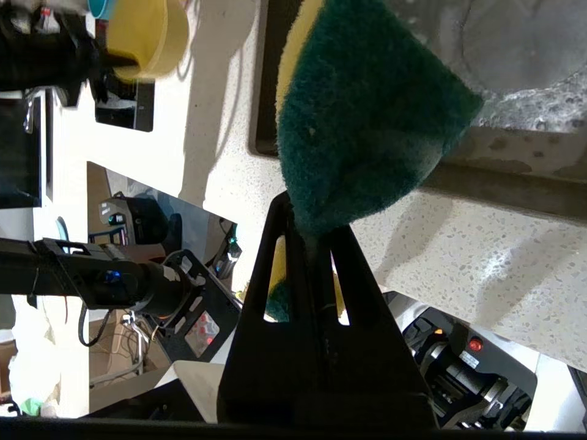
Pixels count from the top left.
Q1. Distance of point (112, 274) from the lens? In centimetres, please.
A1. ~60.0 cm

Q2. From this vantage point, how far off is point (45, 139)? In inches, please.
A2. ~52.8 in

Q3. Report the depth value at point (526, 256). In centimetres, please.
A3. ~33.1 cm

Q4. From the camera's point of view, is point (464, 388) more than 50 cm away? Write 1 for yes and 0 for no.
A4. 1

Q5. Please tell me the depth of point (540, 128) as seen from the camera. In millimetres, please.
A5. ~476 mm

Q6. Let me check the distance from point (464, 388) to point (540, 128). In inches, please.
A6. ~31.5 in

